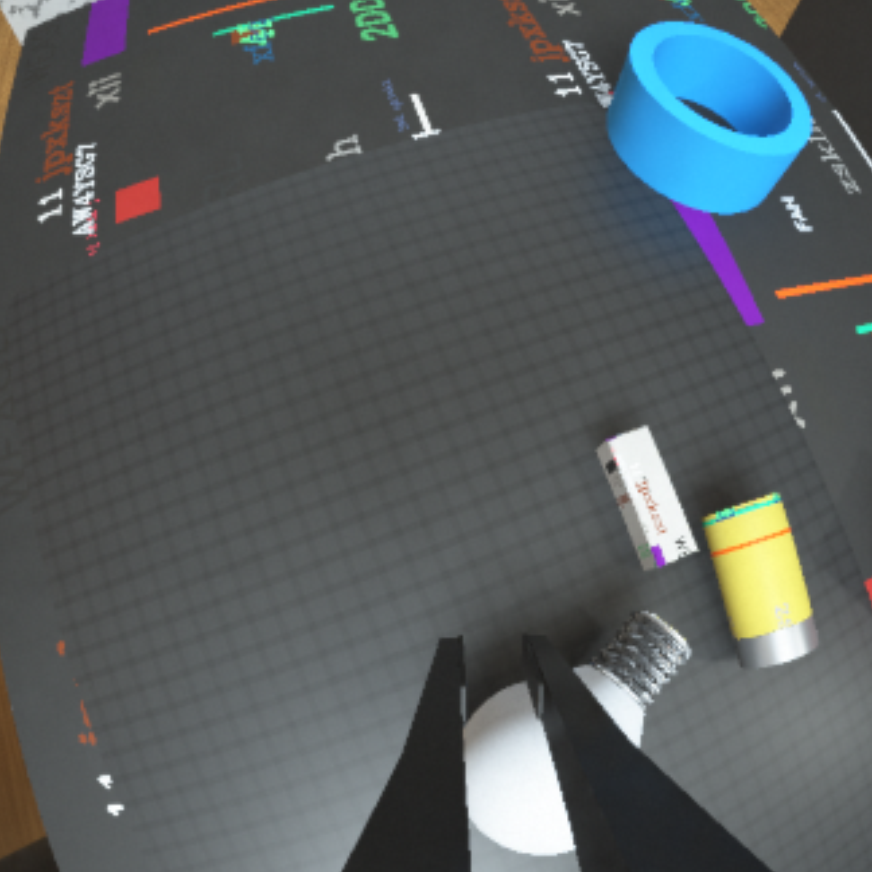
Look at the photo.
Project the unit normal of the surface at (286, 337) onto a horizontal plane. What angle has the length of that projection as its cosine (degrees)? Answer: 90
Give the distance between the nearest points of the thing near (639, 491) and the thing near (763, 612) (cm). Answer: 0.7
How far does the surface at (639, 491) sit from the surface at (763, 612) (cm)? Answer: 6.5
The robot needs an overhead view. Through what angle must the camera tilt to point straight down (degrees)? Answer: 17
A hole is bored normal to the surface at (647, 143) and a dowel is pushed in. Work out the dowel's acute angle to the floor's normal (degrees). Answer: 90
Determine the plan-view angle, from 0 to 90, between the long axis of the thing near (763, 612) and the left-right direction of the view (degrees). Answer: 76
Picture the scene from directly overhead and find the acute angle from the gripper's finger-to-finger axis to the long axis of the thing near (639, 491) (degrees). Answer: 71
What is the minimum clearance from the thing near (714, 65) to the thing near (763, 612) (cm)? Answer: 14.9
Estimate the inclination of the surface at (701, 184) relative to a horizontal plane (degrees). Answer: 90
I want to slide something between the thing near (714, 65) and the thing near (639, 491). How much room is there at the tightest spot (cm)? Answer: 13.0
